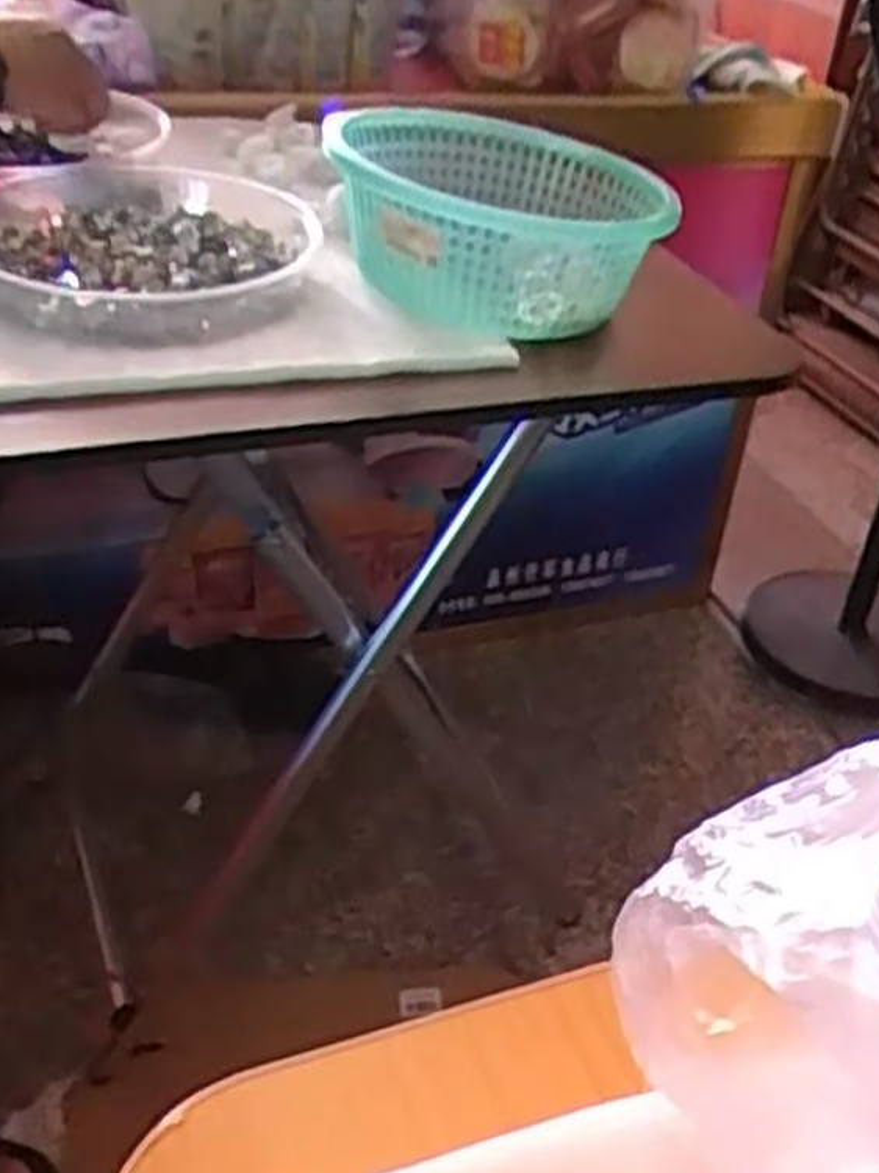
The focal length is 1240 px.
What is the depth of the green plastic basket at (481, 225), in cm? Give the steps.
Opposite edges: (322, 143), (679, 225)
Physical span ≈ 25.3 cm
Span in the image = √((679 − 322)² + (225 − 143)²) = 366 px
Depth = focal length × physical span / span in the image = 1240 × 25.3 / 366 = 85.7 cm
